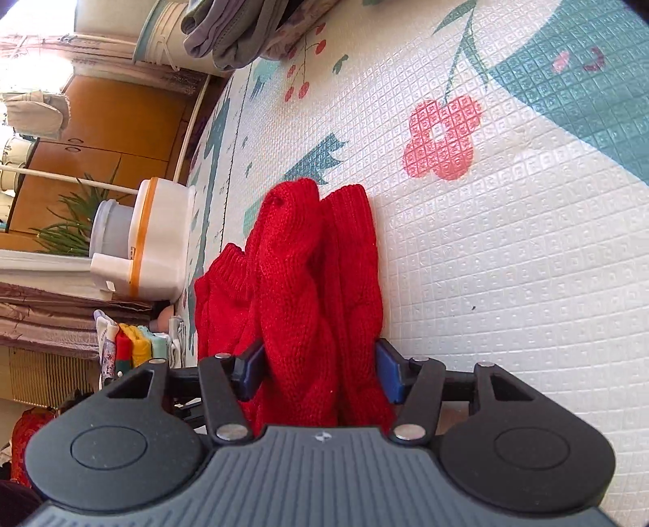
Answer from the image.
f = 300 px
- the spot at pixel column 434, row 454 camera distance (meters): 0.049
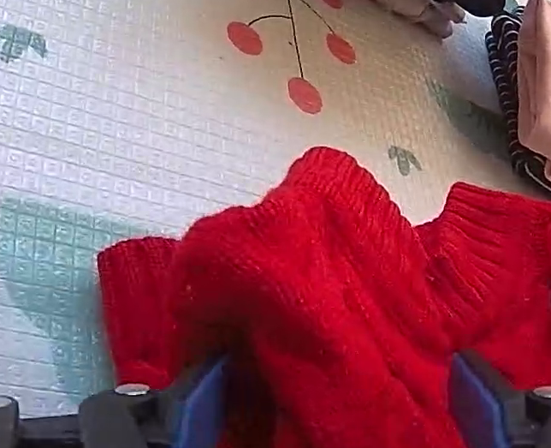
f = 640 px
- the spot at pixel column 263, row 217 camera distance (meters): 0.147
